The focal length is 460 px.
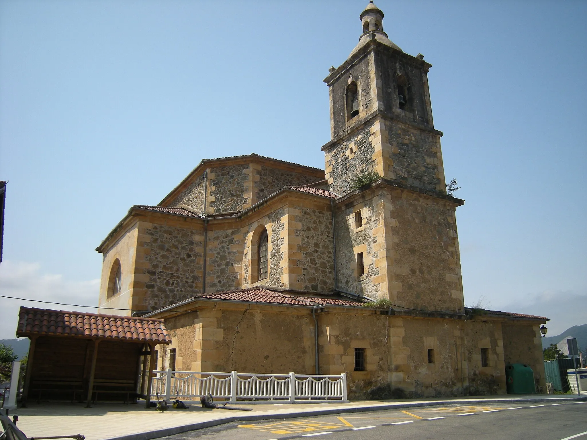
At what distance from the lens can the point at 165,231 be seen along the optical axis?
19.7 m

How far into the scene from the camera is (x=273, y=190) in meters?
21.7

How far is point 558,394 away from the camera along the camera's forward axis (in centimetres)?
2066

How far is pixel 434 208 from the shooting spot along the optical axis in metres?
18.0

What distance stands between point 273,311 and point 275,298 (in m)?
0.59

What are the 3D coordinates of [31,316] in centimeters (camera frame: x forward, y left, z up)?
(1124, 644, -238)

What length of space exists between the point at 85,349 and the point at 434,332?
1130 centimetres

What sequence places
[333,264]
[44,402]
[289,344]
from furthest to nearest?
[333,264]
[289,344]
[44,402]

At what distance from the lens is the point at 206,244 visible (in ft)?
67.6

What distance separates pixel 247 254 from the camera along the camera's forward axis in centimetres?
1953

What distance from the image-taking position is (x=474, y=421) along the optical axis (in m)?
9.42

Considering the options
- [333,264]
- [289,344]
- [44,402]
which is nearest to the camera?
[44,402]

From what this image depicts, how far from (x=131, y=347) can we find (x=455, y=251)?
40.3ft

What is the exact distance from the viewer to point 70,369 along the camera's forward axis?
12039 mm

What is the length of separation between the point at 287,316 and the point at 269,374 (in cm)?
206

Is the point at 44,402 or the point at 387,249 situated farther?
the point at 387,249

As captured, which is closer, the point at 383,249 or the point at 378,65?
the point at 383,249

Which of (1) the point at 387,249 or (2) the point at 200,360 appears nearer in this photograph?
(2) the point at 200,360

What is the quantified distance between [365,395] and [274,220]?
739 centimetres

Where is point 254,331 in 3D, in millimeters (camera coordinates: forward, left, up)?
(13922, 1190, -3404)

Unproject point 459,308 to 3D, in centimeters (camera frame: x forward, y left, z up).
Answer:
(1723, -625, -335)

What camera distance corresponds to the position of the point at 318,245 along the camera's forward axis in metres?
17.8

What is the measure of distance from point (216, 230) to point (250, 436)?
13.7 meters
